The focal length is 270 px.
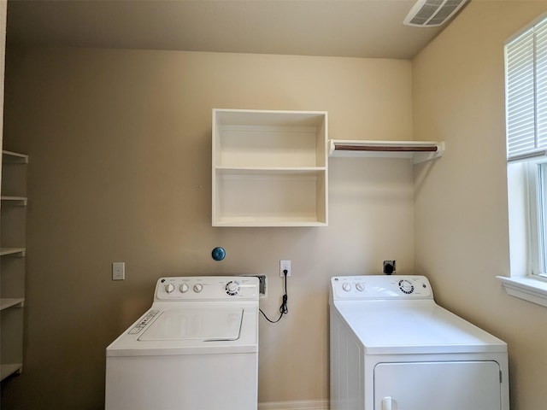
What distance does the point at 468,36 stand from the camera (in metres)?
1.40

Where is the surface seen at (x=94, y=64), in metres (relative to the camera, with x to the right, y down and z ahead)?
(-1.21, -0.95, 1.82)

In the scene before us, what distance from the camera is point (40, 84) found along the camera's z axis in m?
1.80

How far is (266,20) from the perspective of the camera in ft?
5.12

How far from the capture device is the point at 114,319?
5.90ft

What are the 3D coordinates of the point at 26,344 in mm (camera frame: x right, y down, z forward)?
(-1616, 916, 1762)

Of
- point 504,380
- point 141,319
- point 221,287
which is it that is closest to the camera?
point 504,380

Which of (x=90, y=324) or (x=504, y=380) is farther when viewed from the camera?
(x=90, y=324)

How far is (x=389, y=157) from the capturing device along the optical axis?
1.91 m

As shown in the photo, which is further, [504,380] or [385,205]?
[385,205]

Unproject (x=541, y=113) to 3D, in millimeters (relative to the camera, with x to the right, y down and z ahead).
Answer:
(1061, -364, 1064)

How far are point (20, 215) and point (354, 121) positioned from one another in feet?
7.70

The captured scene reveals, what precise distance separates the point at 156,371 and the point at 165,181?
115 centimetres

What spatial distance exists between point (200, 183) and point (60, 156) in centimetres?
94

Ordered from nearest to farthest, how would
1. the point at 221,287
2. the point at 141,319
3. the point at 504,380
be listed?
1. the point at 504,380
2. the point at 141,319
3. the point at 221,287

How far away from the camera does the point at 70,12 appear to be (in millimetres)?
1500

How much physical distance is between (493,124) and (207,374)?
5.56 ft

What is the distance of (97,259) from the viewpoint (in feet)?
5.89

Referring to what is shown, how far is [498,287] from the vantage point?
1.24m

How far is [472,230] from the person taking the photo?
139cm

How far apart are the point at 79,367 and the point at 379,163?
2468 millimetres

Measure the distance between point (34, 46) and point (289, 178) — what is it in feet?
6.29
